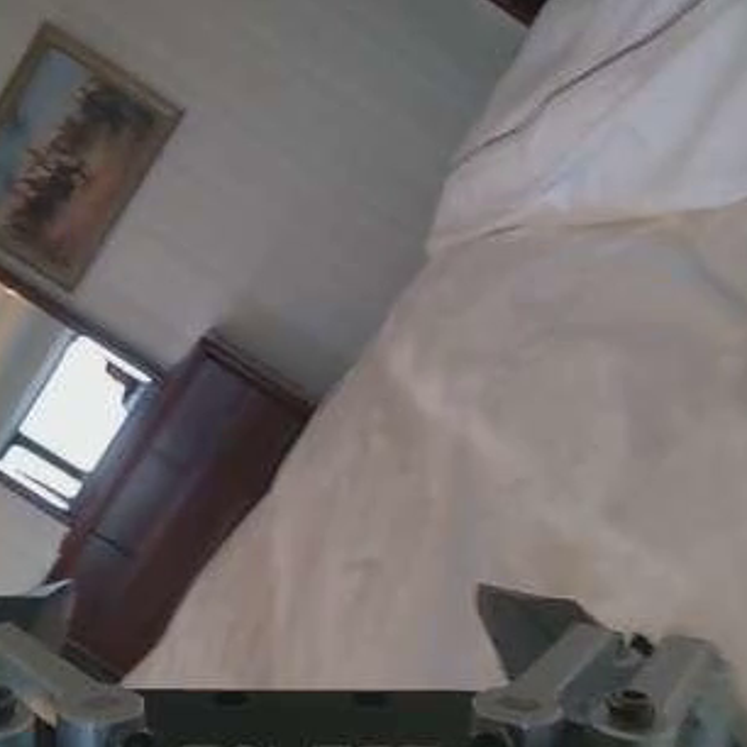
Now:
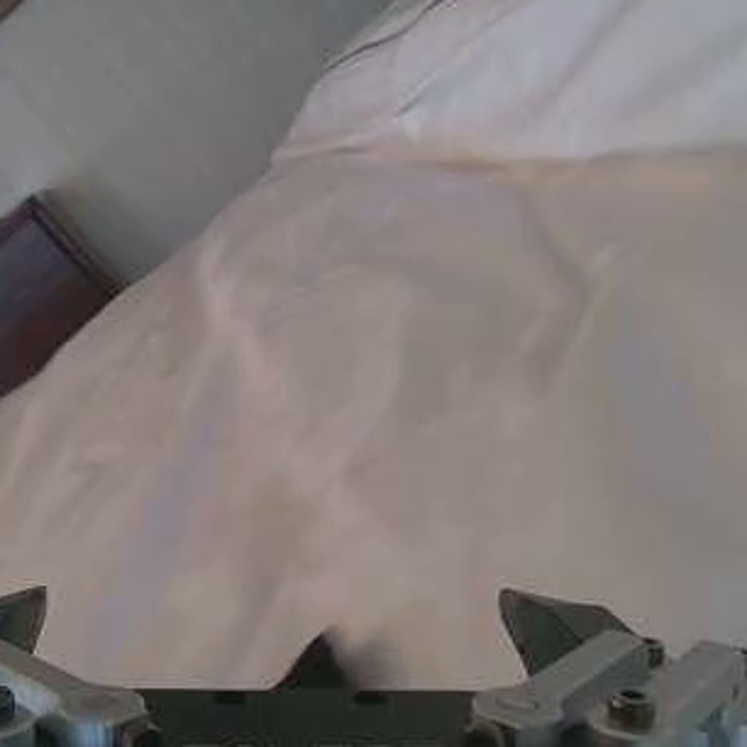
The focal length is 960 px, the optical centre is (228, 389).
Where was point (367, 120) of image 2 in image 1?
[512, 202]
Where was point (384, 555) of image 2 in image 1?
[662, 570]
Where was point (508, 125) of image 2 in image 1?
[651, 186]
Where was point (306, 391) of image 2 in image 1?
[544, 457]
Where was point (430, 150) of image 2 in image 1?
[582, 217]
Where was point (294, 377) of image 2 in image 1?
[529, 447]
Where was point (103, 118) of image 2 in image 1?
[246, 249]
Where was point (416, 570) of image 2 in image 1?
[693, 574]
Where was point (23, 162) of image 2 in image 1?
[184, 308]
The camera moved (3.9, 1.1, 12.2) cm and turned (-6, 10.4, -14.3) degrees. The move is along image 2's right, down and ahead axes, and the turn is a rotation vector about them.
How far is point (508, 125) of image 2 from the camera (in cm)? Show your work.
Match in image 1: (651, 186)
Lens distortion: small
Corrected for the turn = (651, 186) rotated by (6, -10.4, 14.3) degrees = (511, 182)
Shift in y = 182 - 125 = 57 px
Pixels from centre = 182 - 389 = -207 px
Depth = (focal length * move down - pixels from centre * move ahead) / shift = (960 * 1.1 - (-207) * 12.2) / 57 = (1056 - (-2525.4)) / 57 = 3581.4 / 57 = 62.8 cm
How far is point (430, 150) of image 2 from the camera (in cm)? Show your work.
Match in image 1: (582, 217)
Lens distortion: small
Corrected for the turn = (582, 217) rotated by (6, -10.4, 14.3) degrees = (443, 193)
Shift in y = 193 - 150 = 43 px
Pixels from centre = 193 - 389 = -196 px
Depth = (focal length * move down - pixels from centre * move ahead) / shift = (960 * 1.1 - (-196) * 12.2) / 43 = (1056 - (-2391.2)) / 43 = 3447.2 / 43 = 80.2 cm
